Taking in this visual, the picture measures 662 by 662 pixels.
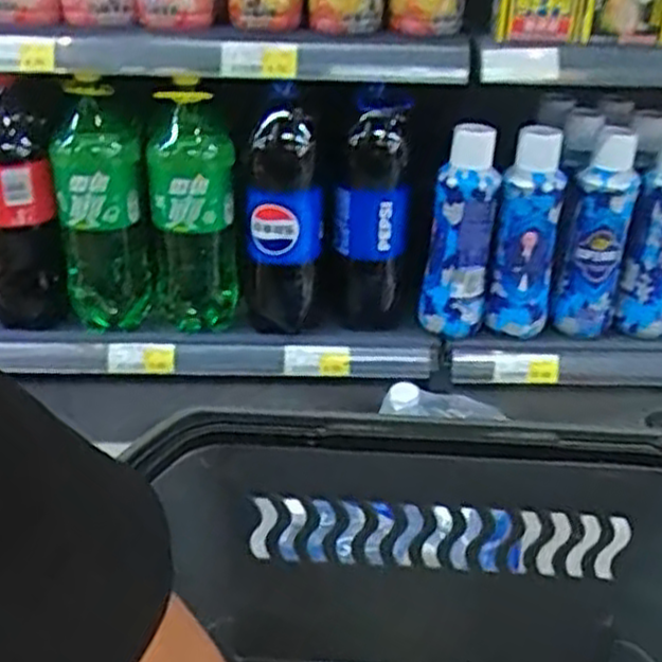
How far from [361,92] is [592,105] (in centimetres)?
34.7

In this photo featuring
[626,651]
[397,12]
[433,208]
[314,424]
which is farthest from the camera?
[433,208]

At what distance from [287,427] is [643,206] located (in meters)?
0.69

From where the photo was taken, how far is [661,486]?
594mm

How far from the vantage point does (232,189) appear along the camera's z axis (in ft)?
3.46

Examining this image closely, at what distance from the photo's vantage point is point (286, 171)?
1.05m

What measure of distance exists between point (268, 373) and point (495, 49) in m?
0.50

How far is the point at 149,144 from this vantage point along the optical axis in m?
1.01

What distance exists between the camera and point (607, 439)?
604 mm

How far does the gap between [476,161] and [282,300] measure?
319 mm

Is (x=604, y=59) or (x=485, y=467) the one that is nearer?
(x=485, y=467)

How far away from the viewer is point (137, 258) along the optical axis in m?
1.10

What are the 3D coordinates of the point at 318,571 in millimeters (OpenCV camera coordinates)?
(-10, 193, 660)

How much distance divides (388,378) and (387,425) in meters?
0.49

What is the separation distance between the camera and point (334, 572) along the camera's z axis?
659mm

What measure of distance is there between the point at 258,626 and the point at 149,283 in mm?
557

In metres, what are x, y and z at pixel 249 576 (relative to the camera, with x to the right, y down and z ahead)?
(-0.066, 0.198, 0.665)

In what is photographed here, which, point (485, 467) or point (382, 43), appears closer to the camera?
point (485, 467)

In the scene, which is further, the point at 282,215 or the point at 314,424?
the point at 282,215

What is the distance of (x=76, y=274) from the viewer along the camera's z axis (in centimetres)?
106.5

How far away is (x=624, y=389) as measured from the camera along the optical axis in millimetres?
1114

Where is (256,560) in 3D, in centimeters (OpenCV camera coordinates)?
(-5.9, 18.4, 65.9)

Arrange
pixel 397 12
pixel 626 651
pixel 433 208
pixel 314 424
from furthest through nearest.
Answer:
1. pixel 433 208
2. pixel 397 12
3. pixel 626 651
4. pixel 314 424
